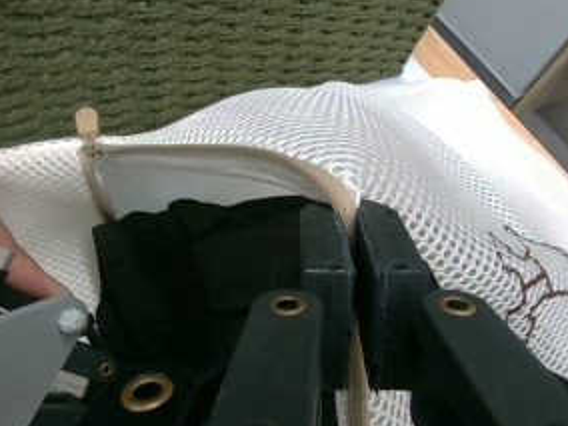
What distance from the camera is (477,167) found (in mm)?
352

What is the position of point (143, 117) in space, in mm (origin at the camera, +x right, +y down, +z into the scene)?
(-90, -62, 284)

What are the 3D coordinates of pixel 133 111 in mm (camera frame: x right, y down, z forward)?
(-94, -64, 276)

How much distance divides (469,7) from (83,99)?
150.8cm

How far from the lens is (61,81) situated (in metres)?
0.232

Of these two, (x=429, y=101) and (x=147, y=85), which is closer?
(x=147, y=85)

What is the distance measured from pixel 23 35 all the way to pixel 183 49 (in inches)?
3.20

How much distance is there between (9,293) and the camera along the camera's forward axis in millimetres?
149

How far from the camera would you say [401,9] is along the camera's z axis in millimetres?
326

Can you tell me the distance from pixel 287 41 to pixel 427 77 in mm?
179

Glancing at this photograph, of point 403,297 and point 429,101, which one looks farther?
point 429,101

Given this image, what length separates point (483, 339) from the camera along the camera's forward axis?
2.37 inches

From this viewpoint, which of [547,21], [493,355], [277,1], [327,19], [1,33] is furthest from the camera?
[547,21]

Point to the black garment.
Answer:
(185, 247)

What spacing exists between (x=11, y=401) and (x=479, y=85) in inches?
16.65

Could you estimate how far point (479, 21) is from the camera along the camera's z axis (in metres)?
1.398

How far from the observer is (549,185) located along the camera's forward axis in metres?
0.360

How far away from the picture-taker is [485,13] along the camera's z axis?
4.501 feet
